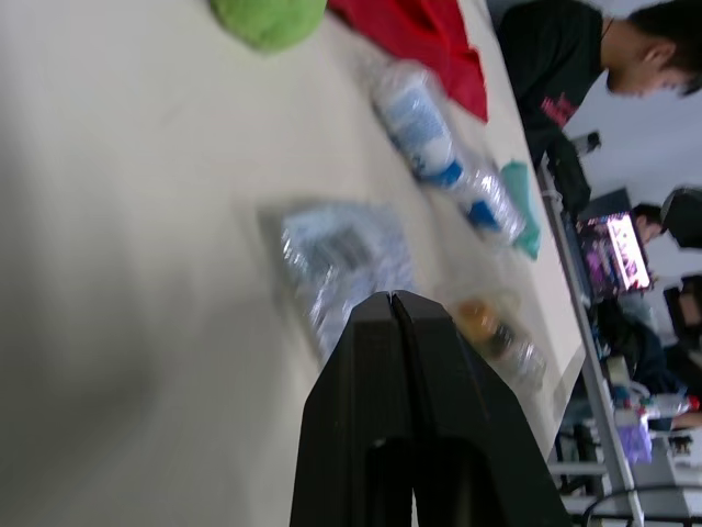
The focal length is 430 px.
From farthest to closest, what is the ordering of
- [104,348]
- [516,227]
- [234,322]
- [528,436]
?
[516,227] > [234,322] > [104,348] > [528,436]

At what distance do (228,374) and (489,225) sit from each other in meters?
0.26

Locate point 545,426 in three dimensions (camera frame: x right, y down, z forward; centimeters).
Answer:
(15.6, 13.0, 34.9)

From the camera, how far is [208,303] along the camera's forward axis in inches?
4.23

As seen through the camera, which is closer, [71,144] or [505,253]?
[71,144]

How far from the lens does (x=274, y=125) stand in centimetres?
15.0

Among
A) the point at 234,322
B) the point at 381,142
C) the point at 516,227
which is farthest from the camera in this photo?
the point at 516,227

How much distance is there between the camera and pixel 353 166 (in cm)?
19.3

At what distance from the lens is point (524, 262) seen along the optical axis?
1.458 ft

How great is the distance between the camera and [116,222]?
9.3cm

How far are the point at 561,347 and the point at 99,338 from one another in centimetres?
51.3

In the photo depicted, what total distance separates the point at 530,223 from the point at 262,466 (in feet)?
1.22

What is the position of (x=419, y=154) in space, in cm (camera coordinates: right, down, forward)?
(3.6, -6.1, 23.5)

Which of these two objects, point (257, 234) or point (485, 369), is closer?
point (485, 369)

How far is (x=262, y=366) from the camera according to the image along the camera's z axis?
0.382 ft

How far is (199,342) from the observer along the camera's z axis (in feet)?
0.34

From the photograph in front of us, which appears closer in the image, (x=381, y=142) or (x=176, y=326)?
(x=176, y=326)

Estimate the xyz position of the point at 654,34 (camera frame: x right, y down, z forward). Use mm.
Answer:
(693, -535, 981)

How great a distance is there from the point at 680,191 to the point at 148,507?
0.934 ft

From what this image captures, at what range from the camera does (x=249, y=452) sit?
105 millimetres

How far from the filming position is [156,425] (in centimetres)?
8.8

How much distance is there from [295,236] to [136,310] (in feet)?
0.18

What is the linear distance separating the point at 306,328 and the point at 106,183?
0.07 metres
